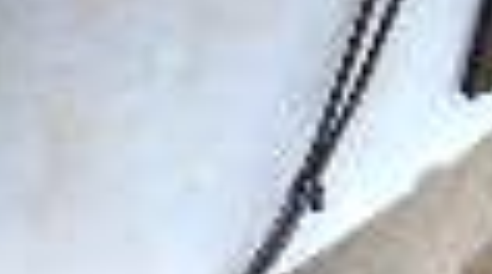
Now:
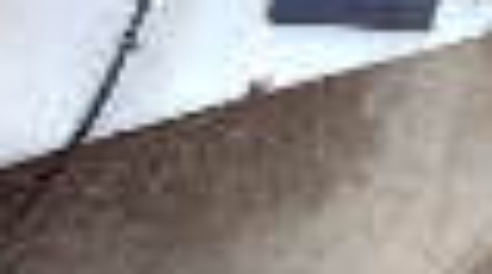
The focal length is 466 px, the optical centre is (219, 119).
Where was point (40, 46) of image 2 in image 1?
[150, 234]
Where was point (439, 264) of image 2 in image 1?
[483, 229]
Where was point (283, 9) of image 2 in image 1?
[478, 73]
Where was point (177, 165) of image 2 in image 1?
hidden
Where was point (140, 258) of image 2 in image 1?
out of view
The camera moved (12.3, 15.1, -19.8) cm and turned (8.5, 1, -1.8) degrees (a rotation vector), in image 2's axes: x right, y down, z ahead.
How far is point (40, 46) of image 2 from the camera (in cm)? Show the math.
Match in image 1: (150, 234)
Lens distortion: too large to triangulate
Depth: about 40.4 cm
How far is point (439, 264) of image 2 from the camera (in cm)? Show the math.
Match in image 1: (483, 229)
Lens distortion: too large to triangulate
Depth: about 218.7 cm
